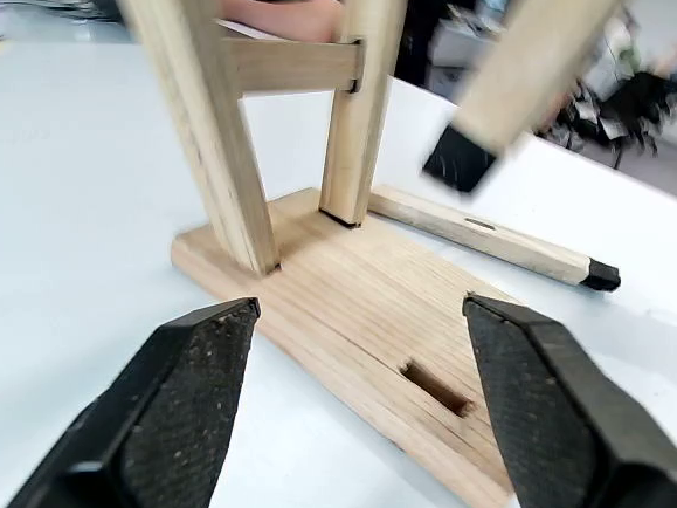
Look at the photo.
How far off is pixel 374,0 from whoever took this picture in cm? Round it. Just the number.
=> 22
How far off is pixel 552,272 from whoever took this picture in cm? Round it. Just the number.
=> 31
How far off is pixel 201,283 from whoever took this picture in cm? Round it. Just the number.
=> 22
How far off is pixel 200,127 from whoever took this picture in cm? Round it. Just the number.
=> 16
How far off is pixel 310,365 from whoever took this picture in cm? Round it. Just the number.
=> 19
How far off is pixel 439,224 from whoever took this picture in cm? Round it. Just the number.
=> 33
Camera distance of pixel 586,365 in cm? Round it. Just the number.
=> 6
